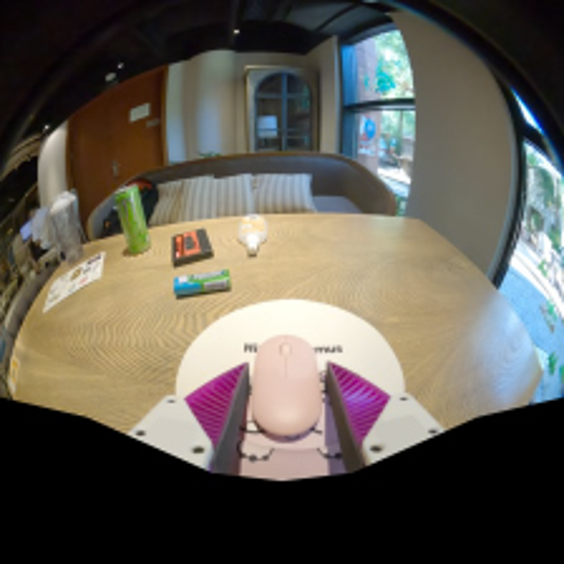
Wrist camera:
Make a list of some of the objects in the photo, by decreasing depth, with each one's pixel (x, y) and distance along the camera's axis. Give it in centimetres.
1. glass door cabinet: [280, 101]; 184.9 cm
2. brown sofa: [338, 182]; 129.4 cm
3. striped cushion: [172, 195]; 117.7 cm
4. striped cushion: [275, 192]; 113.5 cm
5. striped cushion: [227, 195]; 112.3 cm
6. black red cassette tape: [192, 245]; 39.5 cm
7. green can: [129, 205]; 34.9 cm
8. green blue battery pack: [185, 285]; 28.7 cm
9. round white mouse pad: [343, 338]; 23.2 cm

